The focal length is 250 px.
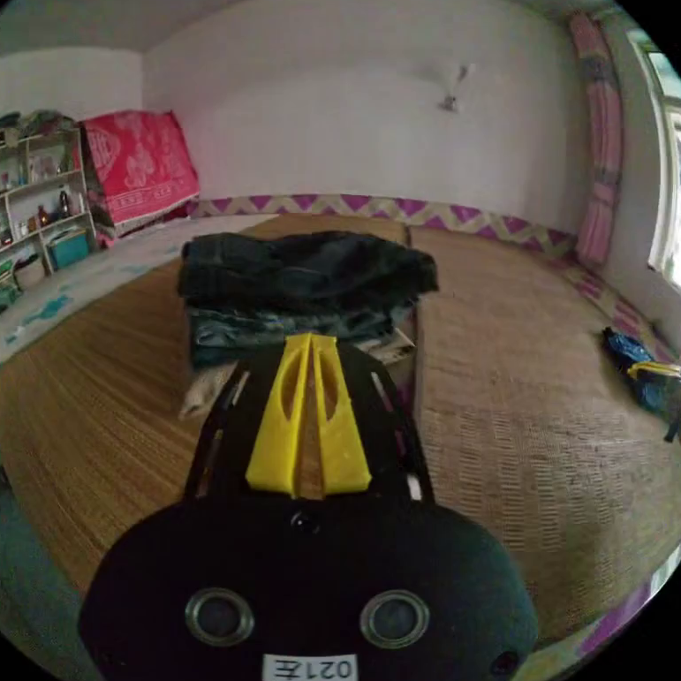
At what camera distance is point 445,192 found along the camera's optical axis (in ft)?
5.851

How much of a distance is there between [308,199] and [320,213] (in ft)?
0.562

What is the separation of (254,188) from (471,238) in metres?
2.020

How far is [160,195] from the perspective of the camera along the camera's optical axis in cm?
161.4

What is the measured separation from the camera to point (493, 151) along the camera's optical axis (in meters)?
1.451

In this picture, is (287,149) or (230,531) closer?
(230,531)

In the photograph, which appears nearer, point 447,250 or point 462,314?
point 462,314

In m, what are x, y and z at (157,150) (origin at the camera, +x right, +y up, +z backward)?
(-1.583, 1.705, -1.415)

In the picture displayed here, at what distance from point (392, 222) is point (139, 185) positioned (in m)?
2.222

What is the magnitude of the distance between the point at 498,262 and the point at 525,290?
1.201 feet

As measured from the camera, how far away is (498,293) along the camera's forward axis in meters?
1.090

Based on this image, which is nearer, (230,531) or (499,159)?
(230,531)

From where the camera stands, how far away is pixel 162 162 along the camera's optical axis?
59.60 inches

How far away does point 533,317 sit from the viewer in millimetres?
941

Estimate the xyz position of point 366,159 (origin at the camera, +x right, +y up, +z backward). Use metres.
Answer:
(0.255, 1.495, -1.743)

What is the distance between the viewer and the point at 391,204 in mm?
1973

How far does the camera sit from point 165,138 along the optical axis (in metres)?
1.437

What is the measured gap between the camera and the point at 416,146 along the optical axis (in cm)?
159.3

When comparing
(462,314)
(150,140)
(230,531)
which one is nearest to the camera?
(230,531)

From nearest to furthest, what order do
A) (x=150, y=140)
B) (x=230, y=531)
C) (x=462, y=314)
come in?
(x=230, y=531) → (x=462, y=314) → (x=150, y=140)

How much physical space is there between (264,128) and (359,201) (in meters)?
1.111

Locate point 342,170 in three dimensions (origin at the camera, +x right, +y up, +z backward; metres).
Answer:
(0.046, 1.447, -1.840)

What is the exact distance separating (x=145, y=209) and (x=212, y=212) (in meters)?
0.783
